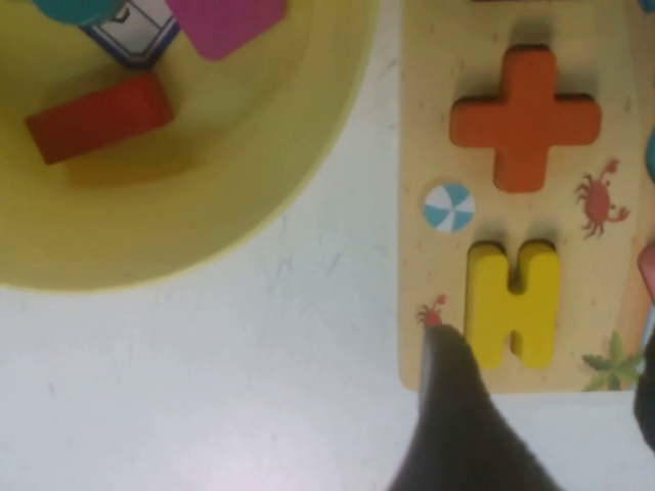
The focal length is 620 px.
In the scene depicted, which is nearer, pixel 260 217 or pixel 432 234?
pixel 260 217

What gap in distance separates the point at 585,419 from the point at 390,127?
111 millimetres

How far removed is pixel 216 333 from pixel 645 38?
13.9 centimetres

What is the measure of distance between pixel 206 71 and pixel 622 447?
0.560 feet

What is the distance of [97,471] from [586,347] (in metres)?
0.16

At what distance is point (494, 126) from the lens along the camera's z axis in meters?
0.16

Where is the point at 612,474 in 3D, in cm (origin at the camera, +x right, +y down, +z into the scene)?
(9.5, 7.2, 20.2)

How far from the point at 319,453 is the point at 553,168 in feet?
0.37

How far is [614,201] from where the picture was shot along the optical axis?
168 millimetres

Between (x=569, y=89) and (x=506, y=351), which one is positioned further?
(x=506, y=351)

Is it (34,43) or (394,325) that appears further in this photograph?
(394,325)

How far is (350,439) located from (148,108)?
0.12 m

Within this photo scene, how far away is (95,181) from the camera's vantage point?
0.16m

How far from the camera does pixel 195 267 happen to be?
12.9 centimetres

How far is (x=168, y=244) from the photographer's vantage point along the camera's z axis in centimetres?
13.7

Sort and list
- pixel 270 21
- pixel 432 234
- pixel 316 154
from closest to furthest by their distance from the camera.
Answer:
pixel 316 154, pixel 270 21, pixel 432 234

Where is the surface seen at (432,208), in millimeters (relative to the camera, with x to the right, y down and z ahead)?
(31, -12, 169)

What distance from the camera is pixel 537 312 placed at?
17.1 centimetres

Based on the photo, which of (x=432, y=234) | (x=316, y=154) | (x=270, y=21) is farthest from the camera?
(x=432, y=234)

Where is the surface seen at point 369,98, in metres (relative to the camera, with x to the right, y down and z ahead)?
(0.013, -0.041, 0.164)

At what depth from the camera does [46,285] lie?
0.422 feet

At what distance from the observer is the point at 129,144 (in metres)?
0.16

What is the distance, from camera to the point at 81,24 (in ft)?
0.47
